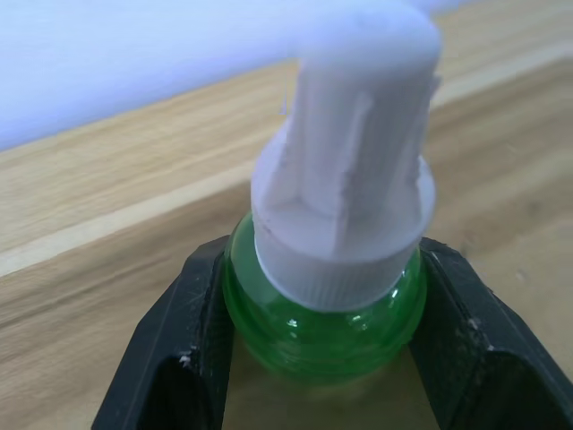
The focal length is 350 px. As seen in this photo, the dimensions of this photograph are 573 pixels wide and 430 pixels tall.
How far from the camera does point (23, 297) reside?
10.1 cm

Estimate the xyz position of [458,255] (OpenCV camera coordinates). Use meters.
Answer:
(0.037, 0.009, 0.074)

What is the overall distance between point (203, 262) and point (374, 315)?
0.04m

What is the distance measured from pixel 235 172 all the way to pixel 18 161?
0.263ft

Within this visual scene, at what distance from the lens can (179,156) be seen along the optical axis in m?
0.13

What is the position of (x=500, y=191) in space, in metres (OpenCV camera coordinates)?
(0.072, -0.007, 0.116)

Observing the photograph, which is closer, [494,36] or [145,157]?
[145,157]

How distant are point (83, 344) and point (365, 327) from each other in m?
0.07

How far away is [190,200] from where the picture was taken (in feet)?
0.40

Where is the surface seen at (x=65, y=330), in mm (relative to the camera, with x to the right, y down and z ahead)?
(-59, 32, 95)

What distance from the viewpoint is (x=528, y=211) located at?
4.36 inches

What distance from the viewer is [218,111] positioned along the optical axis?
0.483 ft

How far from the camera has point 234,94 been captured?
15.3cm

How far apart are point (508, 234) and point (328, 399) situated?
74 mm

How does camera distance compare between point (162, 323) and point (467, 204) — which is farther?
point (467, 204)

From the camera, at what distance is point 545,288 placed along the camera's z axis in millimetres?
96

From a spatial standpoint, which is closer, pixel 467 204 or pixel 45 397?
pixel 45 397

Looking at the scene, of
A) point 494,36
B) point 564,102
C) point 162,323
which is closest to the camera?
point 162,323

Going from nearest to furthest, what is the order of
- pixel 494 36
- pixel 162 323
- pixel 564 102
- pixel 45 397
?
pixel 162 323 < pixel 45 397 < pixel 564 102 < pixel 494 36

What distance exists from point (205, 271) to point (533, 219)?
0.10 m

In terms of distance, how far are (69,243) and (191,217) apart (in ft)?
0.12

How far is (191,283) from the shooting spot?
0.225ft

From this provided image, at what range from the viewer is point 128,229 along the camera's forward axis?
0.12 metres
